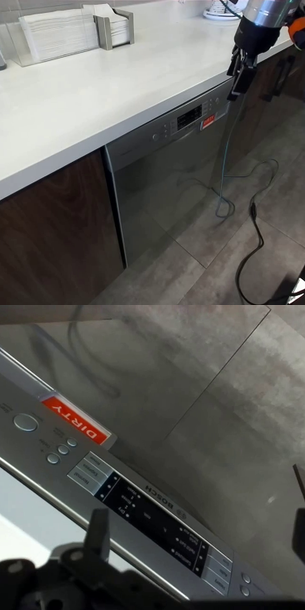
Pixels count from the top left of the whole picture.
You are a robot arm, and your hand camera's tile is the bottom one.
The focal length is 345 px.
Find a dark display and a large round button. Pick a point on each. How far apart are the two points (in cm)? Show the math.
Dark display: pixel (150, 521), depth ≈ 31.5 cm
Large round button: pixel (25, 422), depth ≈ 30.9 cm
Gap in the image plane ≈ 14.3 cm
Depth gap = 31.5 − 30.9 = 0.6 cm
Total distance = √(gap in the image plane² + depth gap²) = √(14.3² + 0.6²) = 14.3 cm
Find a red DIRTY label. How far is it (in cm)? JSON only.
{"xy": [75, 420], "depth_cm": 37.7}
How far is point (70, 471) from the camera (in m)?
0.300
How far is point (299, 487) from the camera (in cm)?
82.0
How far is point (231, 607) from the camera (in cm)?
9.4
